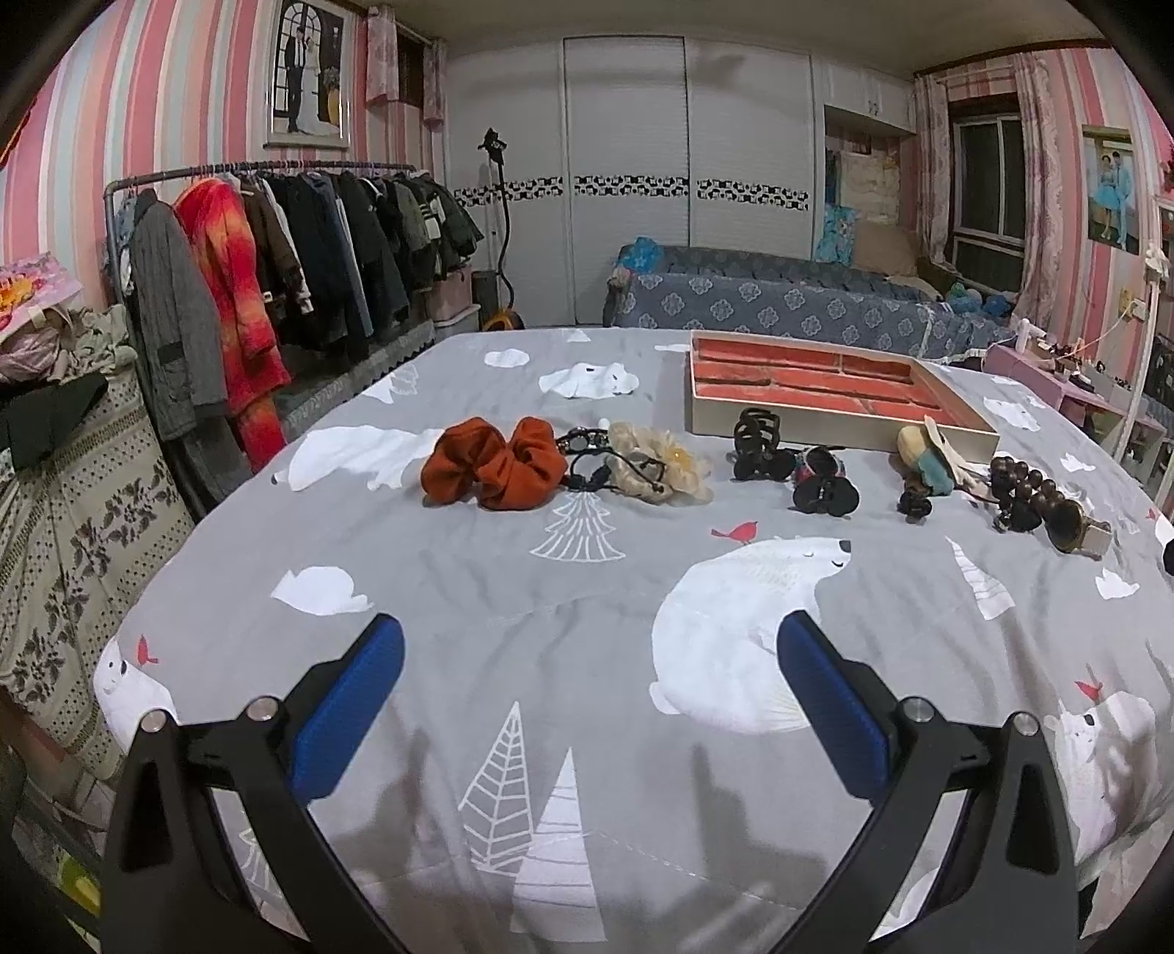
the orange scrunchie real-world length (metres)	0.095
the orange scrunchie - width (metres)	0.055
farther object (the orange scrunchie | the red-lined compartment tray)	red-lined compartment tray
distance the red-lined compartment tray seen at column 829, row 392 to the orange scrunchie seen at column 515, row 475 (metres)	0.379
